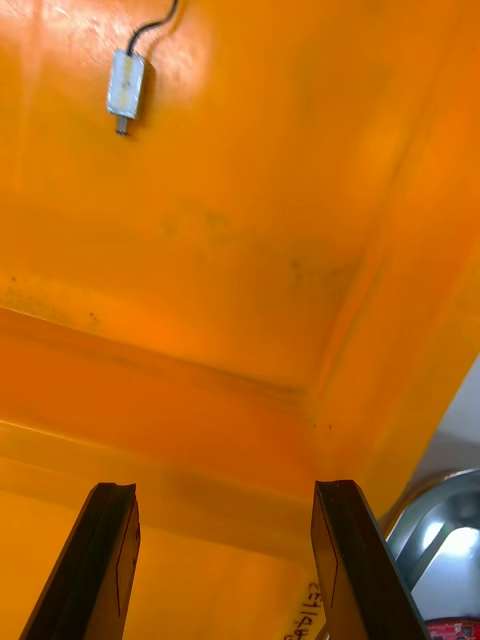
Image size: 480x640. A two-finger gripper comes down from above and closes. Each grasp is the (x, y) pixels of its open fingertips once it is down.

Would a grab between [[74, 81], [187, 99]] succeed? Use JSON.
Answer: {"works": true}

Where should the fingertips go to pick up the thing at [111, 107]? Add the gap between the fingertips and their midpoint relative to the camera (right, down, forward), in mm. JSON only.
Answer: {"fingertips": [[86, 78], [175, 90]], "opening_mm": 34, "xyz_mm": [-38, -86, 148]}

